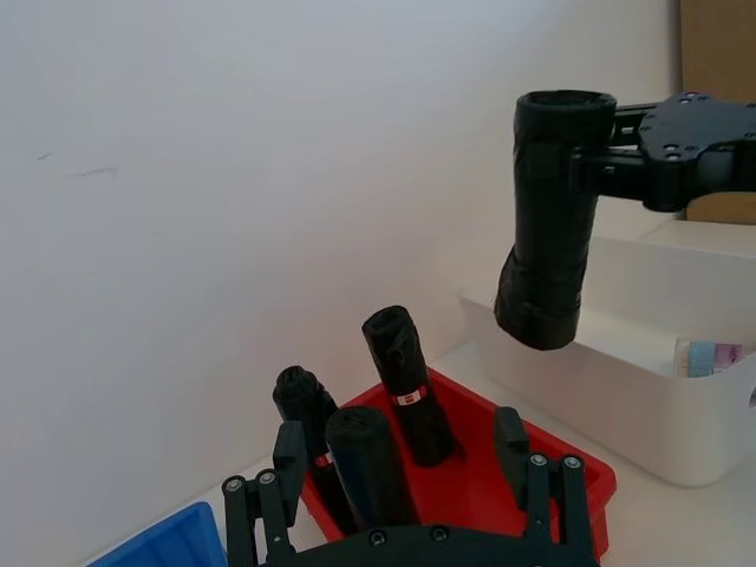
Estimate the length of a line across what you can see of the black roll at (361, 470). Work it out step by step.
Actual size ~ 3.8 cm
Endpoints: (340, 477), (399, 459)
Size in pixels = sqrt((399 - 340)**2 + (477 - 459)**2) = 62 px
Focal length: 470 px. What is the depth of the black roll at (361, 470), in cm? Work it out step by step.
Distance = focal length * actual size / size in pixels = 470 * 3.8 / 62 = 28.8 cm
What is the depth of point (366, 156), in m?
0.54
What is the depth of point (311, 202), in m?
0.51
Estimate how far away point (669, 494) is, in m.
0.36
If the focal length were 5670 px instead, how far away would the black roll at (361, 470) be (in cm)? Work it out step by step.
Distance = focal length * actual size / size in pixels = 5670 * 3.8 / 62 = 347.5 cm
